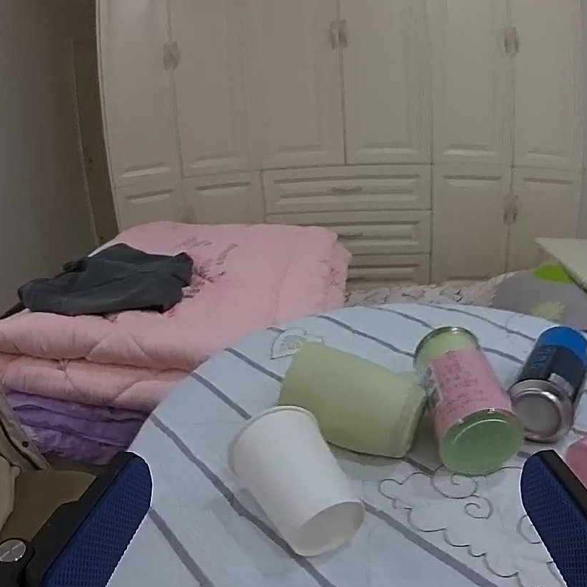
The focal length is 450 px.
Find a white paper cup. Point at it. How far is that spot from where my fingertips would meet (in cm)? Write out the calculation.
Where the fingertips would meet: at (333, 441), depth ≈ 13.1 cm
White paper cup: at (297, 490), depth ≈ 25.6 cm
Ahead = object depth − fingertip depth = 25.6 − 13.1 = 12.5 cm
Right of the fingertips ≈ -2.2 cm
Down from the fingertips ≈ 6.5 cm
Total distance = √(ahead² + right² + down²) = √(12.5² + (-2.2)² + 6.5²) = 14.3 cm
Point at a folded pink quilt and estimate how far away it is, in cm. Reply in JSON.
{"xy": [171, 313], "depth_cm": 100.2}
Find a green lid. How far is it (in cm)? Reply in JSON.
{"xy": [481, 442], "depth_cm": 30.9}
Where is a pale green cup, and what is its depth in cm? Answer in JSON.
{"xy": [351, 400], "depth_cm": 33.6}
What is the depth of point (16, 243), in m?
2.43
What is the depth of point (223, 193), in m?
2.03
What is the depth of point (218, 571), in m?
0.25
